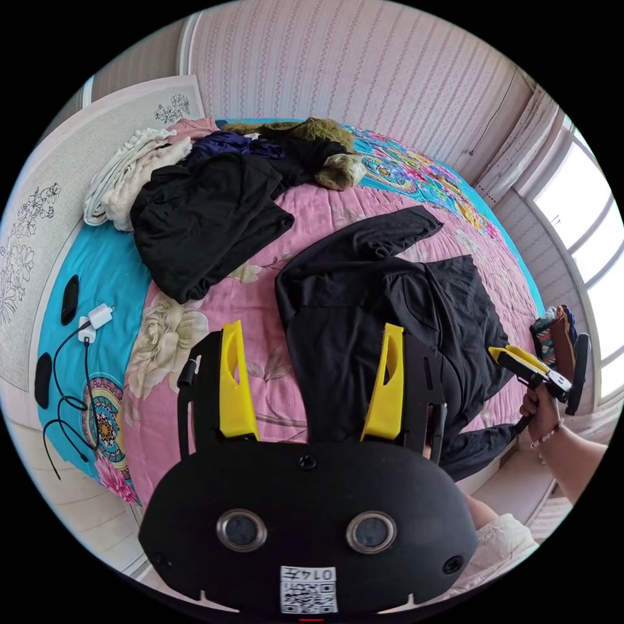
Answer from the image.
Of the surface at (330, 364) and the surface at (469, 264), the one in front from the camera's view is the surface at (330, 364).
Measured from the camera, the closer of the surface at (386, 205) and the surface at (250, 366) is the surface at (250, 366).
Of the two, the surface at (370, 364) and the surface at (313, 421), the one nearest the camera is the surface at (313, 421).
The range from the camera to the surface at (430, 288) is 35.3 cm.
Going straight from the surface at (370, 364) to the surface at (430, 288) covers 22.8 cm.
